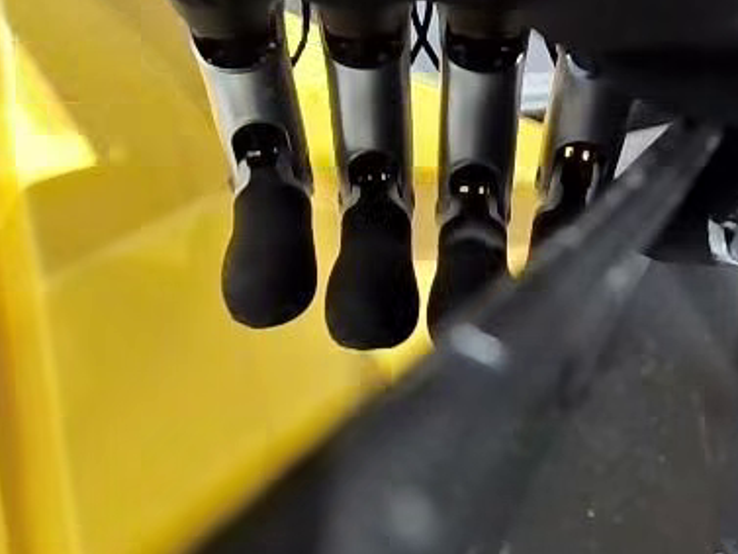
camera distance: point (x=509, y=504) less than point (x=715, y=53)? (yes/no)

No.

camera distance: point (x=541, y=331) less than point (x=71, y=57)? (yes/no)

Yes.

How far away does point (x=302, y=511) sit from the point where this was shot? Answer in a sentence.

Relative to the camera, point (x=302, y=511) sits at a depth of 12.2 centimetres.

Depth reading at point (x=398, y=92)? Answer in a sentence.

The z-distance from the camera to point (x=398, y=92) is 12.8 centimetres.

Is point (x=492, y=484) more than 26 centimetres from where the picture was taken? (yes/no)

No.

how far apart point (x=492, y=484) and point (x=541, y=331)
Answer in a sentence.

distance from point (x=492, y=484) to point (x=541, y=331) is roughly 3.5 centimetres

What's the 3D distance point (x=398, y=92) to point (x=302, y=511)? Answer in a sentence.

Point (x=398, y=92) and point (x=302, y=511) sit about 8.7 centimetres from each other.

